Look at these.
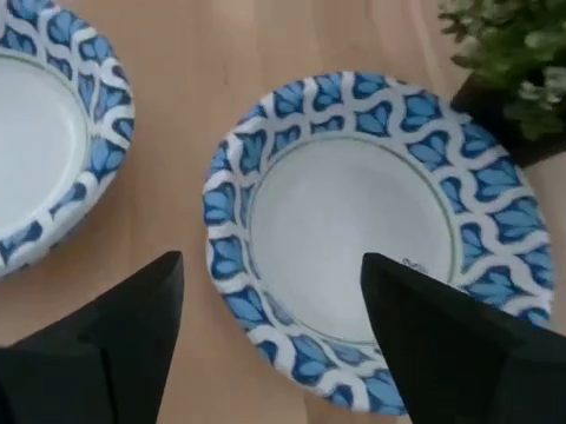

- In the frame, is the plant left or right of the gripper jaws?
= right
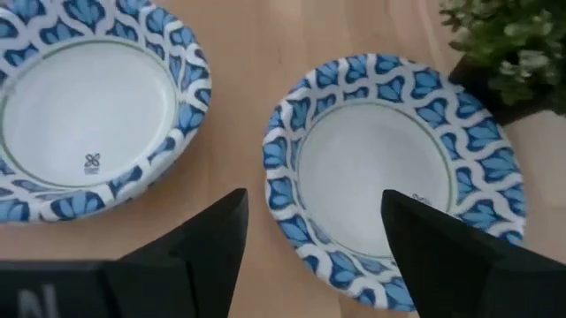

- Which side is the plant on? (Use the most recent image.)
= right
